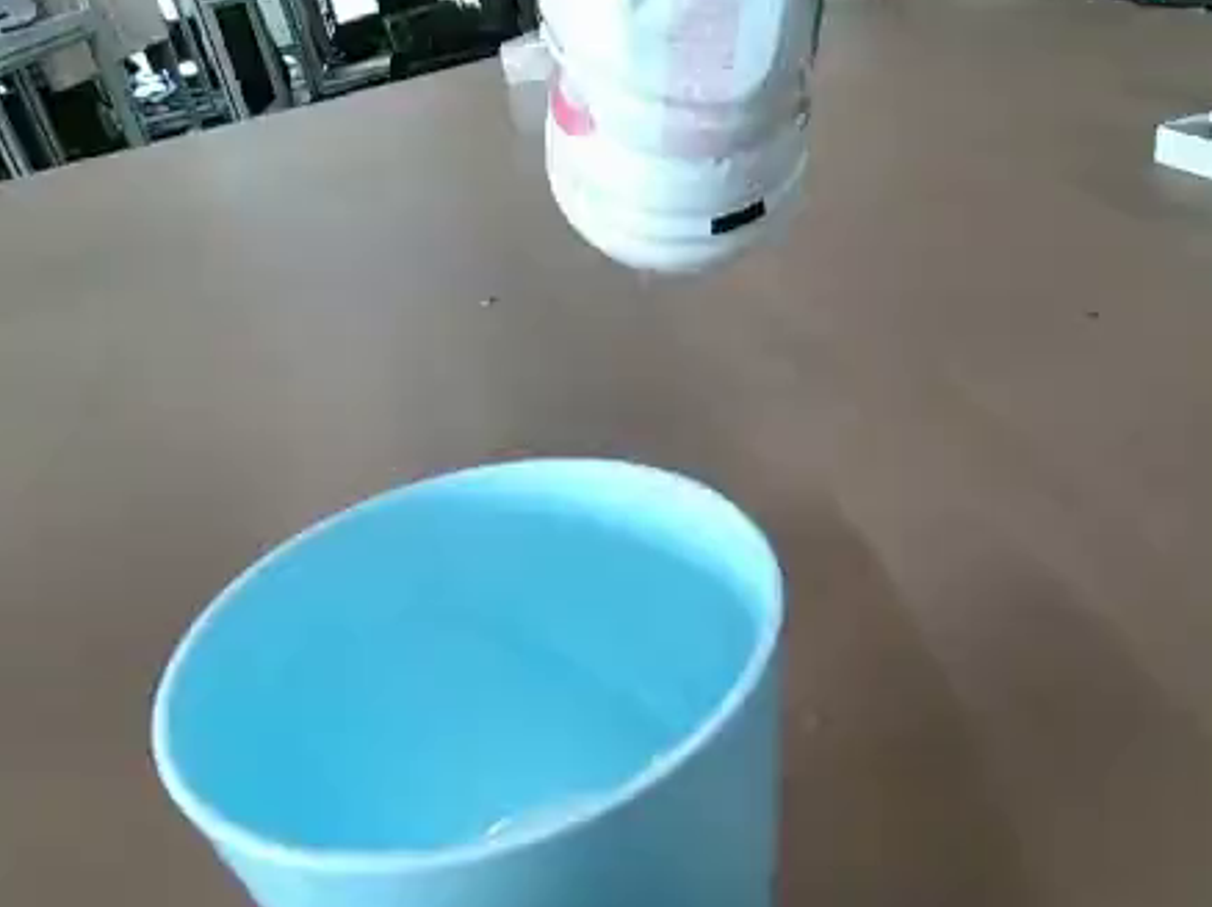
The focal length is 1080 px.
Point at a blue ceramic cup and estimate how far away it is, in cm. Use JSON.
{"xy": [466, 731], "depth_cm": 18.2}
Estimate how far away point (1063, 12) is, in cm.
75.6
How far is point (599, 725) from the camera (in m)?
0.18
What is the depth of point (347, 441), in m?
0.39
